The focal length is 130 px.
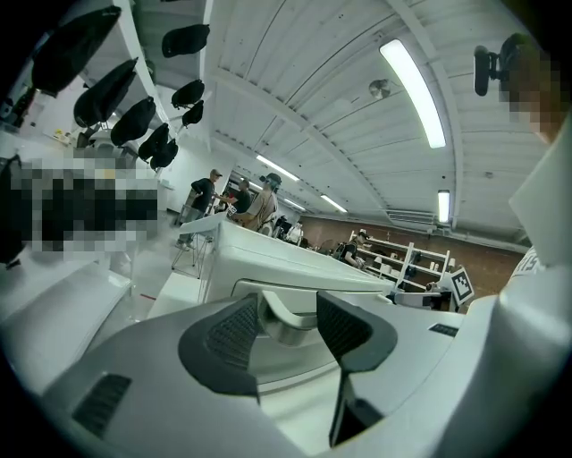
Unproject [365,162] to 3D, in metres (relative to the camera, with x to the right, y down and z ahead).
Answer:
(1.524, -1.263, 2.264)

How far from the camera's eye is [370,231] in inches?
158.17

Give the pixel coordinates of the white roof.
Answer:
[295, 99]

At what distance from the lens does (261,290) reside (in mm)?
108

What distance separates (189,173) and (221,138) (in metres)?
1.585

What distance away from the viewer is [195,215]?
230.5 centimetres

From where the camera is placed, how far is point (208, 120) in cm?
218.3

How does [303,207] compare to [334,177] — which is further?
[303,207]

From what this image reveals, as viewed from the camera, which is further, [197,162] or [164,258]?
[197,162]

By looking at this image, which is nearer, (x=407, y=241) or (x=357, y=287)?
(x=357, y=287)

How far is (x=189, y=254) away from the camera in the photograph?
2225 millimetres

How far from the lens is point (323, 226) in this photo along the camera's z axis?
530.2 cm

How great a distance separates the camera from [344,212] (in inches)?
175.98

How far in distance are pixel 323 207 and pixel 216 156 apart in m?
4.073

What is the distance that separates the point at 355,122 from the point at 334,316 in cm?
233.9

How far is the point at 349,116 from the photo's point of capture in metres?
1.480

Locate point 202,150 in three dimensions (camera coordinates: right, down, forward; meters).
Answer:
(-2.709, -2.466, 3.593)

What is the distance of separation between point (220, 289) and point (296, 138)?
2.949 metres
